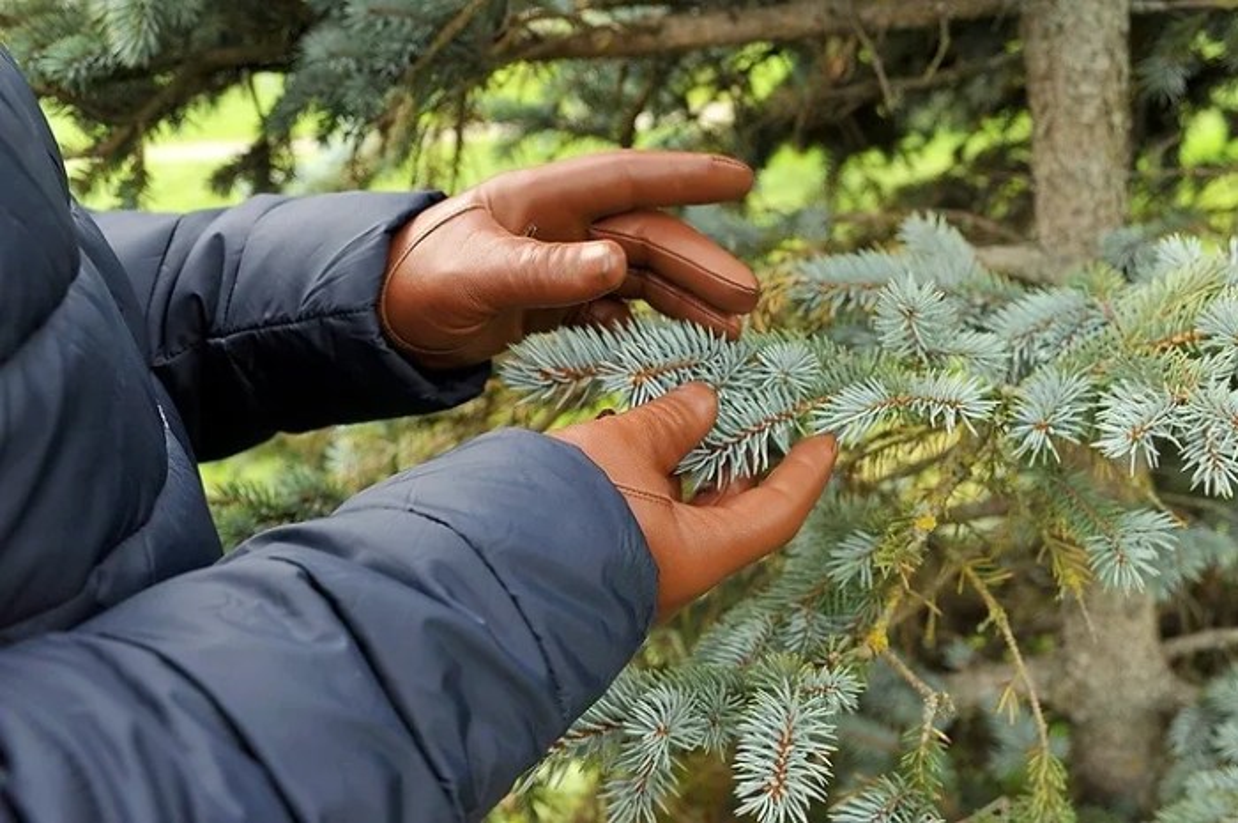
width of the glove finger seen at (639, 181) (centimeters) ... 3
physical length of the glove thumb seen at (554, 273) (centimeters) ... 7
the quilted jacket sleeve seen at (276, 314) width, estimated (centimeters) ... 13
